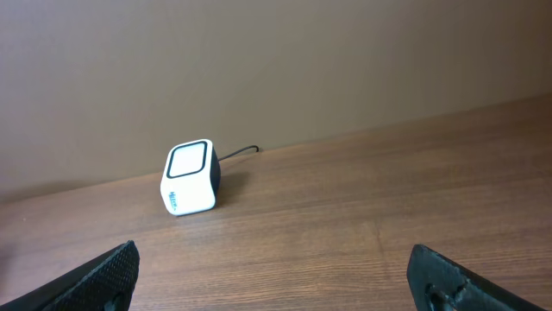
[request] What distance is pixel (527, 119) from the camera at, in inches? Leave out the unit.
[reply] 19.1
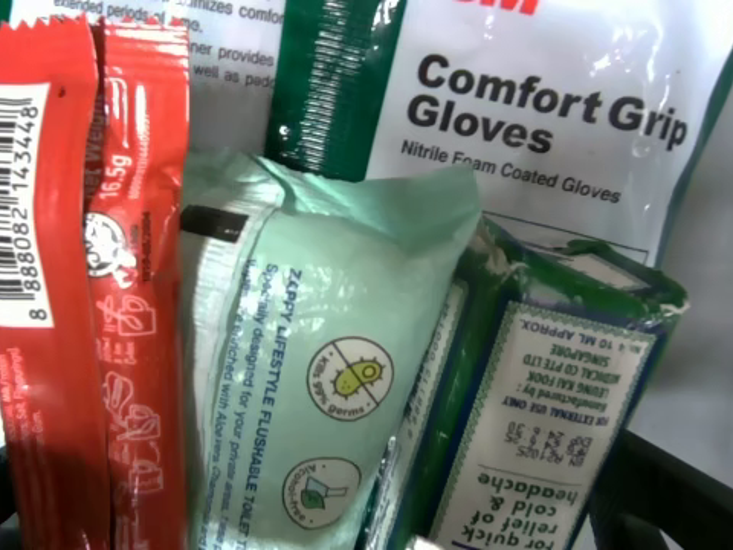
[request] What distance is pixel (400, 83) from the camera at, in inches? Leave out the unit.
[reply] 3.6
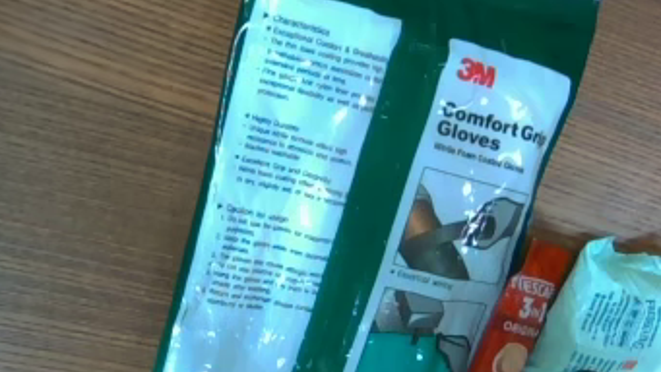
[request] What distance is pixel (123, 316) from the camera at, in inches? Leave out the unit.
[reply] 9.2
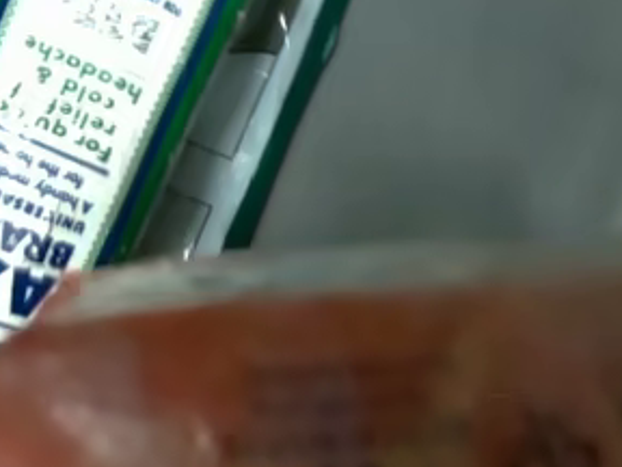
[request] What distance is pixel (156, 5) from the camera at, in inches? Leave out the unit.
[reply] 4.0
